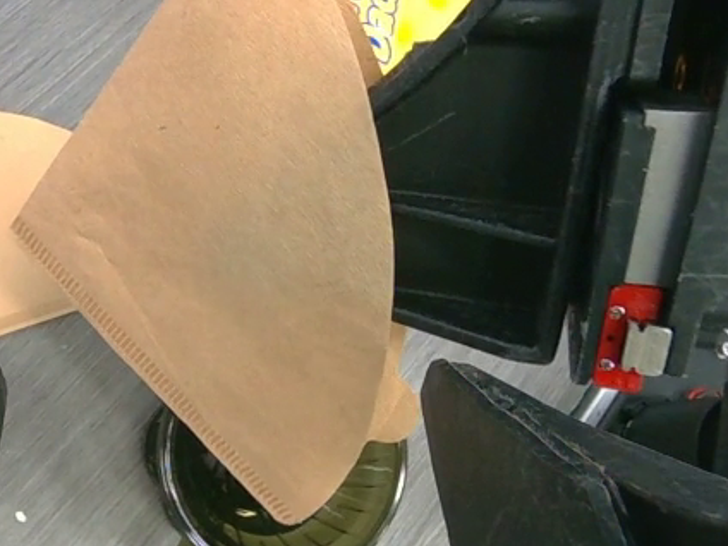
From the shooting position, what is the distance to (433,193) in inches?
6.11

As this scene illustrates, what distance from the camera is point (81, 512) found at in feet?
1.092

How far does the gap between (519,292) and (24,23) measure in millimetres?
336

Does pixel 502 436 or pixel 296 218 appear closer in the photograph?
pixel 502 436

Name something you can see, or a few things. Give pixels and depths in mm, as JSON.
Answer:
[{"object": "dark green dripper", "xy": [327, 539], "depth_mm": 310}]

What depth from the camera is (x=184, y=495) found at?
0.281 meters

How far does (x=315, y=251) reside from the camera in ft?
0.530

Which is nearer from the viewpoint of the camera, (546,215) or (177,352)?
(546,215)

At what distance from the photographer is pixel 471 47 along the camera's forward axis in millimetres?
141

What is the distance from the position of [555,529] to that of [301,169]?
88mm

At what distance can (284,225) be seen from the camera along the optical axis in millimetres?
162

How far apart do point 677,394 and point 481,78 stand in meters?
0.379

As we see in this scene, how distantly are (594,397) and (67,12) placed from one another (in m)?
0.376

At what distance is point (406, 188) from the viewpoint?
0.156 metres

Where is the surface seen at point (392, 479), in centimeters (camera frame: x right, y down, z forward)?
(1.1, 8.7, 31.6)

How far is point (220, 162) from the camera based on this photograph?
0.163 metres

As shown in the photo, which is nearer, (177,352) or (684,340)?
(684,340)

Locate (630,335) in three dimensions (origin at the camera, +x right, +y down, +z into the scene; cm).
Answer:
(4.3, 1.0, 13.2)
